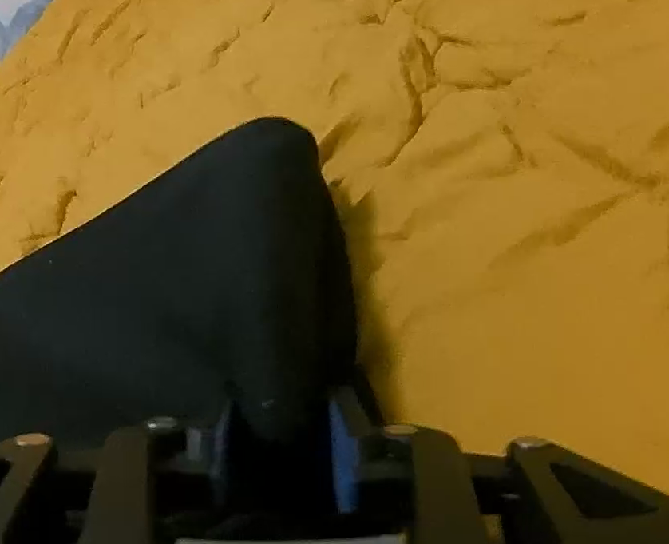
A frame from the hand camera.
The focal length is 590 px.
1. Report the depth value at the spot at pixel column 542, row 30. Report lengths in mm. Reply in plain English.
Looking through the camera, the spot at pixel column 542, row 30 is about 314 mm away.
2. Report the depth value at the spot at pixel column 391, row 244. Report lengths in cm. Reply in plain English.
The spot at pixel column 391, row 244 is at a depth of 24.9 cm.
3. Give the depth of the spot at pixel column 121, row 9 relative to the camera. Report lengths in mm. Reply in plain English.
The depth of the spot at pixel column 121, row 9 is 1261 mm.
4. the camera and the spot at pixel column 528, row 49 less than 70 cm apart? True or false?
True
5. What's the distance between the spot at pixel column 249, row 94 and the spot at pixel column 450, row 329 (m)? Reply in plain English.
The vector from the spot at pixel column 249, row 94 to the spot at pixel column 450, row 329 has a length of 0.378 m.
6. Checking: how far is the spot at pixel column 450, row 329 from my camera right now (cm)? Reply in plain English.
From where the picture was taken, the spot at pixel column 450, row 329 is about 20.0 cm away.
